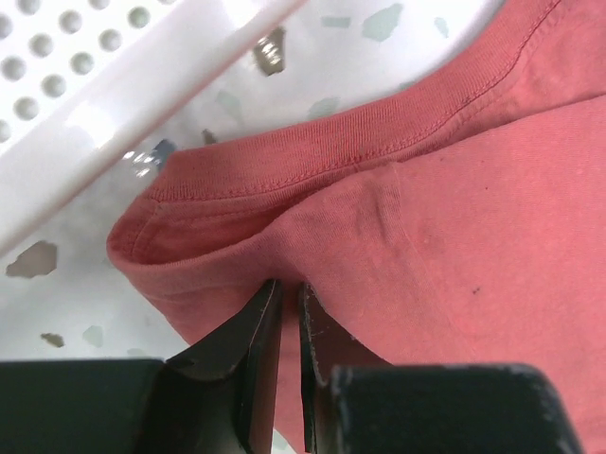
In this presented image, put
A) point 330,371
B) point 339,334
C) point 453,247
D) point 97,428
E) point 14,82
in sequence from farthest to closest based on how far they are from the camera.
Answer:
point 453,247
point 14,82
point 339,334
point 330,371
point 97,428

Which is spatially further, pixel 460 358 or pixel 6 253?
pixel 460 358

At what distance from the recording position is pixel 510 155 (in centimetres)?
14.6

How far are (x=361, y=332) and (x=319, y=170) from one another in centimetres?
6.9

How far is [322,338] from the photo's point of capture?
0.09 metres

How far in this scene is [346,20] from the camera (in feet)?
0.43

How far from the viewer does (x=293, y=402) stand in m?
0.15

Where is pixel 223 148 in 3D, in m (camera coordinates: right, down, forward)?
(-0.031, -0.029, 0.132)

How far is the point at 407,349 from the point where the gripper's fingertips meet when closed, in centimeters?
5.9

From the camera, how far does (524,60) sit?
139mm

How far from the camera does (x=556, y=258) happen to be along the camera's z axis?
0.16 meters

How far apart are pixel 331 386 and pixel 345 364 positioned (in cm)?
3.9

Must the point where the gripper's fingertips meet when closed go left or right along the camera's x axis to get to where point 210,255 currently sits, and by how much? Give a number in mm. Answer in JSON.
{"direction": "left", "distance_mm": 27}

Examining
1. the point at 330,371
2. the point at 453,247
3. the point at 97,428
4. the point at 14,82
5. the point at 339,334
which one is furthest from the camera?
the point at 453,247

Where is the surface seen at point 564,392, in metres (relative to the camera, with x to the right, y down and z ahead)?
(0.126, 0.081, 0.180)

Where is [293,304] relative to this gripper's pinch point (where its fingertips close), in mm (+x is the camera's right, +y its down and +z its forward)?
(2, 5, -3)

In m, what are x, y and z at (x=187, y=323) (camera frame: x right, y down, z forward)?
(-0.047, 0.036, 0.141)

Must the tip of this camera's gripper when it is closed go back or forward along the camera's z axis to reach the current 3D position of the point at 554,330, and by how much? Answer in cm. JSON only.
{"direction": "forward", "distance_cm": 2.2}

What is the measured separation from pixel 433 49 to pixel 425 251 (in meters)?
0.08

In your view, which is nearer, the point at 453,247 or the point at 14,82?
the point at 14,82

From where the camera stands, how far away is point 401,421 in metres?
0.03

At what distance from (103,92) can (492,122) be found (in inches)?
5.66

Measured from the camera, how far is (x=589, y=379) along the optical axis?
18.0 cm

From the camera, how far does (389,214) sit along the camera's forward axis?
14.4 centimetres

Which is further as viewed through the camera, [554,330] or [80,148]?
[554,330]

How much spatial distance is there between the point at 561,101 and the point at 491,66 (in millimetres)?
35

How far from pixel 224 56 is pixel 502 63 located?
0.10 metres
